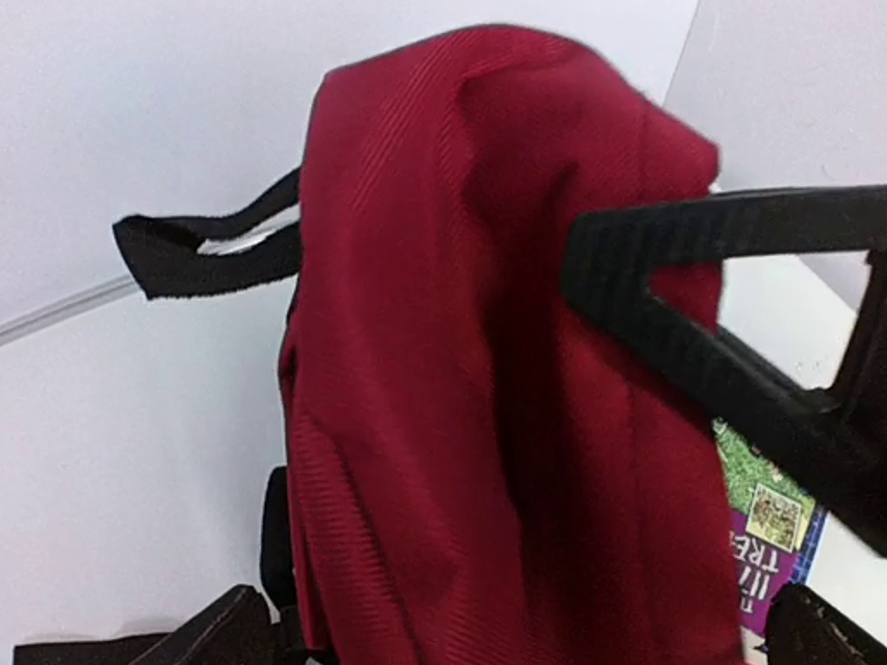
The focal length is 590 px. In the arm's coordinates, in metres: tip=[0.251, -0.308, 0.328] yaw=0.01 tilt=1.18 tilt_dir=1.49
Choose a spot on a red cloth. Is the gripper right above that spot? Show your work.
Red cloth: pixel (512, 512)
Going straight down, the gripper lands at: (522, 627)
Error right in the picture ≈ -0.004 m
Error up in the picture ≈ 0.021 m
Picture right, in the arm's axes = (cos(yaw), sin(yaw)) = (cos(0.01), sin(0.01)) = (1.000, 0.010)
Picture up, in the arm's axes = (-sin(yaw), cos(yaw)) = (-0.010, 1.000)
Move = error right × picture right + error up × picture up = -0.004 × (1.000, 0.010) + 0.021 × (-0.010, 1.000) = (-0.004, 0.021) m
New position = tip + move = (0.251, -0.308) + (-0.004, 0.021) = (0.247, -0.287) m
Distance to move = √((-0.004)² + 0.021²) = 0.021 m
Lined up (within 0.02 m)? 0.021 ≥ 0.02, so no
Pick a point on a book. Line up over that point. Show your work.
Book: pixel (777, 520)
Going straight down, the gripper lands at: (522, 627)
Error right in the picture ≈ 0.212 m
Error up in the picture ≈ 0.112 m
Picture right, in the arm's axes = (cos(yaw), sin(yaw)) = (cos(0.01), sin(0.01)) = (1.000, 0.010)
Picture up, in the arm's axes = (-sin(yaw), cos(yaw)) = (-0.010, 1.000)
Move = error right × picture right + error up × picture up = 0.212 × (1.000, 0.010) + 0.112 × (-0.010, 1.000) = (0.211, 0.114) m
New position = tip + move = (0.251, -0.308) + (0.211, 0.114) = (0.462, -0.194) m
Distance to move = √(0.211² + 0.114²) = 0.240 m
Lined up before moving (within 0.02 m)? 0.240 ≥ 0.02, so no
